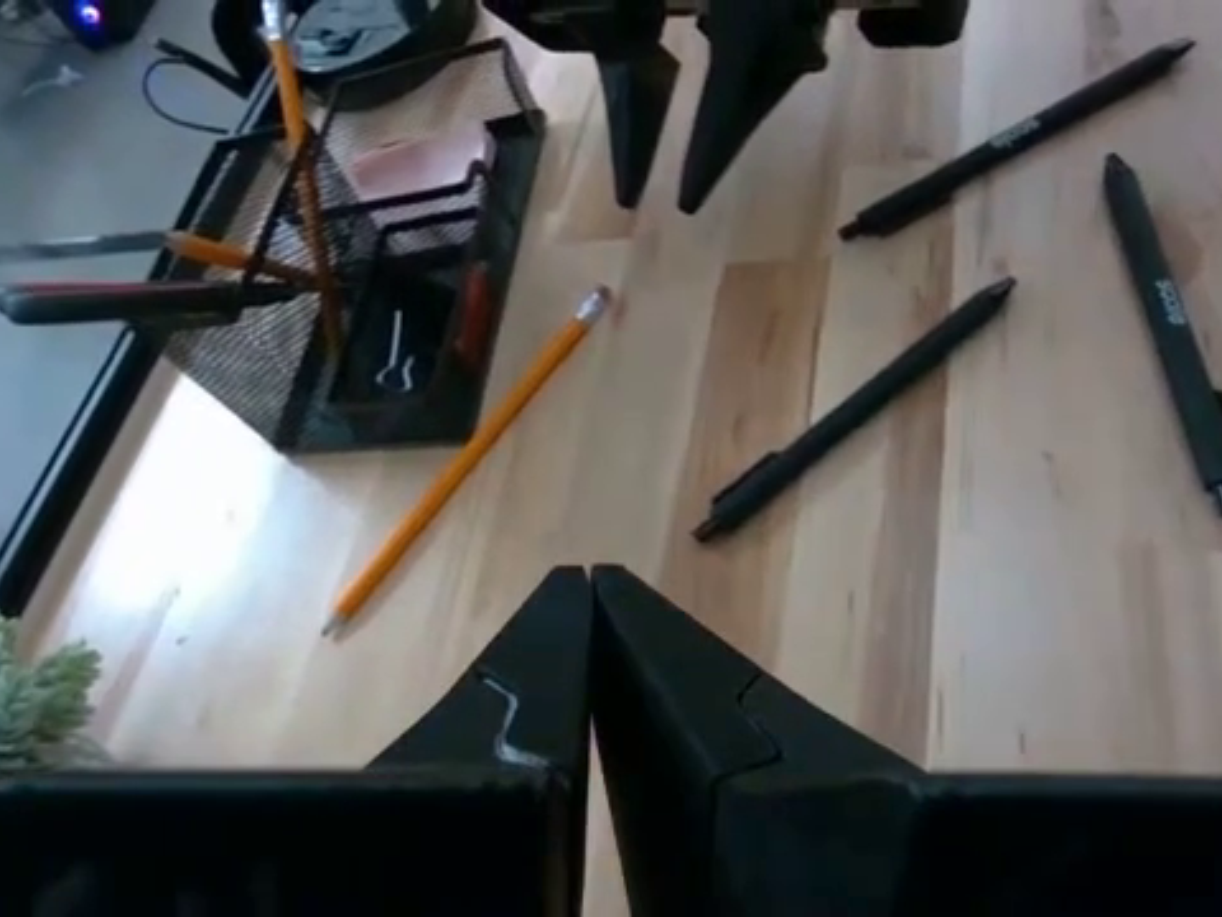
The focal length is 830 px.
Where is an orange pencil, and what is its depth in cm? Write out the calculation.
Location: (591, 306)
Edges: (324, 633), (605, 291)
Size in pixels = sqrt((605 - 324)**2 + (633 - 291)**2) = 443 px
Physical size ~ 18.7 cm
Depth = focal length * physical size / size in pixels = 830 * 18.7 / 443 = 35.0 cm
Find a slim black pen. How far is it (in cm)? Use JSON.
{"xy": [1215, 434], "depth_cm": 23.6}
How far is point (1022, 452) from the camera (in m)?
0.26
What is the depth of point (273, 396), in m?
0.37
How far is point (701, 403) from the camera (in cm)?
31.8
